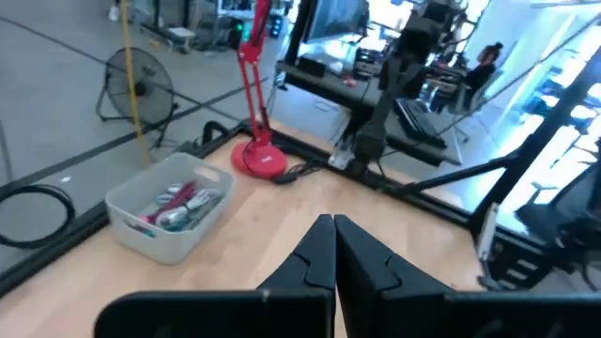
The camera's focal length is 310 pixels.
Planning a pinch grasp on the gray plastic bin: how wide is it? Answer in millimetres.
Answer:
206 mm
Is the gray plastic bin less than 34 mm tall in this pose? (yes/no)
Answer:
no
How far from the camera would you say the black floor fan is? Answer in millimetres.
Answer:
2194 mm
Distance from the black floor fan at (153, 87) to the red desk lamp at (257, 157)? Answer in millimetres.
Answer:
1801 mm
